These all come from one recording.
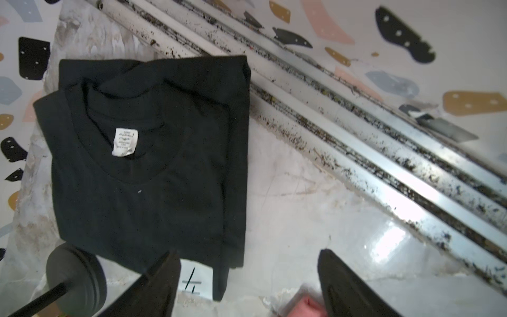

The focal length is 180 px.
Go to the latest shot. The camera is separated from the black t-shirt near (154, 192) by 195 mm.
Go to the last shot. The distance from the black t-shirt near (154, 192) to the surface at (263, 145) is 129 mm.
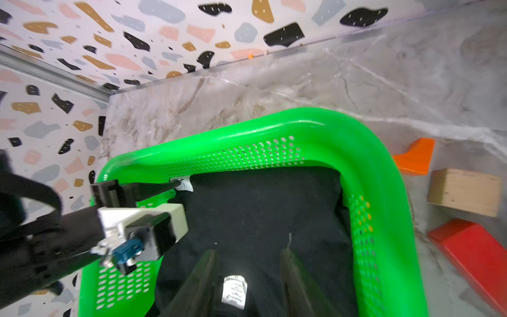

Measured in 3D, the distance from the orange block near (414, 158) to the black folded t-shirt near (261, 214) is 152 mm.
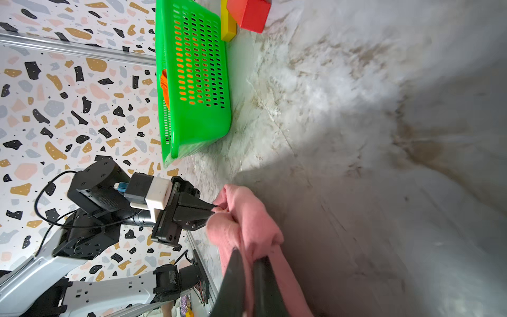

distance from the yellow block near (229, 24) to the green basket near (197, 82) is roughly 93 mm
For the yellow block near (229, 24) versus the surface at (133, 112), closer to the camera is the yellow block near (229, 24).
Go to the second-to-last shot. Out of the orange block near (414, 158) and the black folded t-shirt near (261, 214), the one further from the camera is the black folded t-shirt.
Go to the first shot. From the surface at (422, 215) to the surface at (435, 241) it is 23 mm.
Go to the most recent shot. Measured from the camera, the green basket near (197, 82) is 251 mm away.
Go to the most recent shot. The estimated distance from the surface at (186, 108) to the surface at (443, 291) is 262 mm.
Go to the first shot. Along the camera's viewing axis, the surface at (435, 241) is 153 mm out.
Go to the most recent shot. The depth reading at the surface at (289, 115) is 174 mm.
